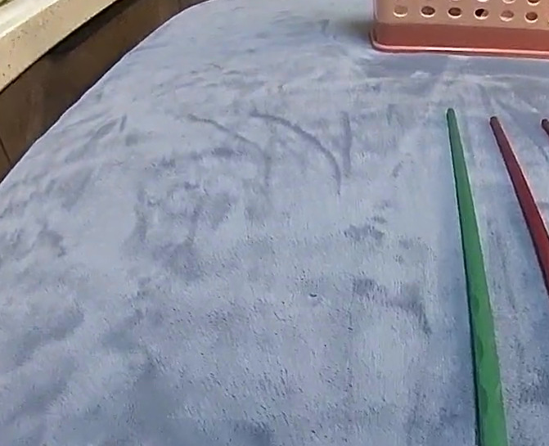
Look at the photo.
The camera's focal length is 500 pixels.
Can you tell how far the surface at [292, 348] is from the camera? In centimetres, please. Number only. 16
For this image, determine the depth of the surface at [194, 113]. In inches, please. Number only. 12
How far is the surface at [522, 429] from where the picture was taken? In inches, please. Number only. 5
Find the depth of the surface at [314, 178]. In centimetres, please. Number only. 23
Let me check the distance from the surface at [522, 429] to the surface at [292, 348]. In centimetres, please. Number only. 8
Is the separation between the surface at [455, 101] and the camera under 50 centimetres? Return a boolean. True
